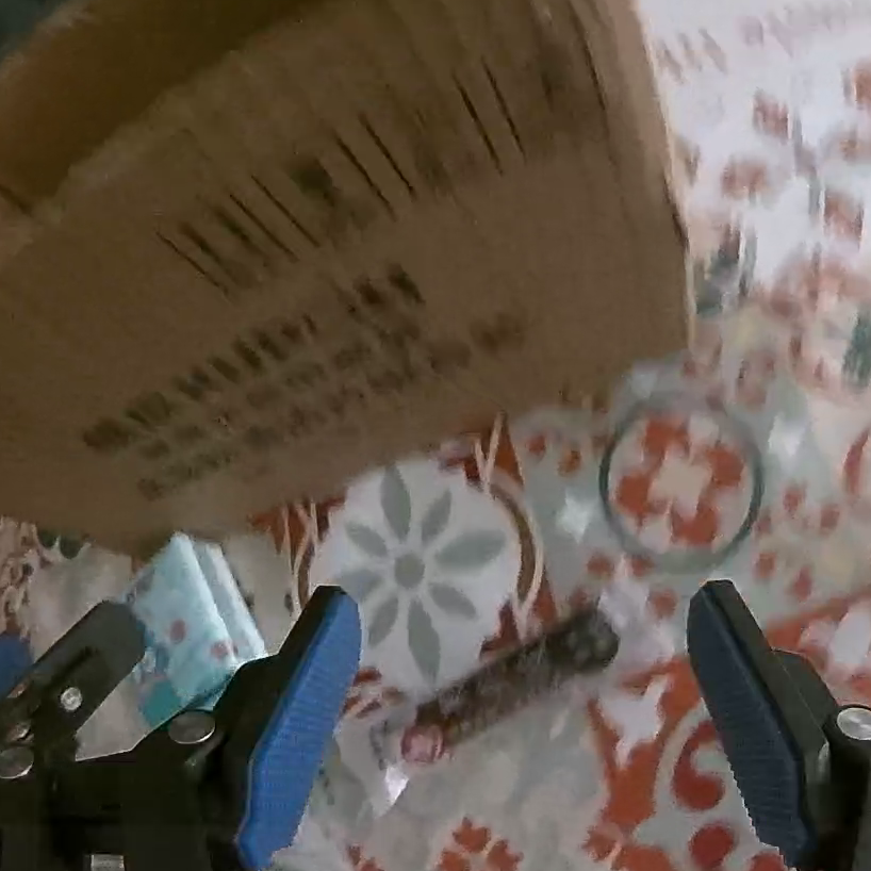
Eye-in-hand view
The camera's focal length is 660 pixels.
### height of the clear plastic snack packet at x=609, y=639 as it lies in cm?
1.7

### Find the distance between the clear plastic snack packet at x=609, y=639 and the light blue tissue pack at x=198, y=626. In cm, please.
13.6

